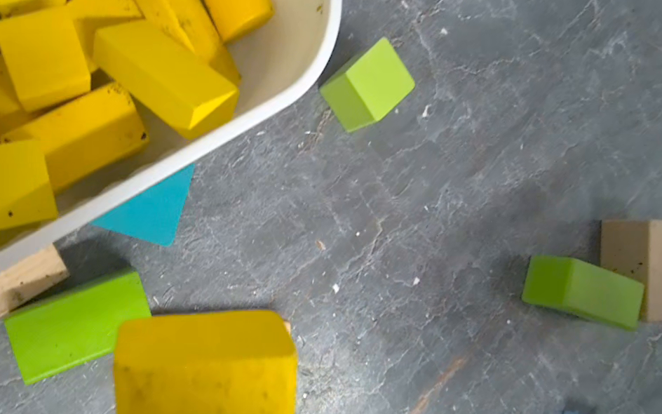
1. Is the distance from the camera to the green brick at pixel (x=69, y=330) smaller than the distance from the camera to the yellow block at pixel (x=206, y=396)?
No.
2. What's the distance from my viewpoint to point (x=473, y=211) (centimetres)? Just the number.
31.9
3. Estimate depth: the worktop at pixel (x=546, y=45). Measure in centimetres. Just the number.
35.1
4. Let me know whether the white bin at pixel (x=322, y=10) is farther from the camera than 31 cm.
No.
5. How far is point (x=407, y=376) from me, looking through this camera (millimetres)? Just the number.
293
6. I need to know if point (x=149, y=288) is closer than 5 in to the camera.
No.
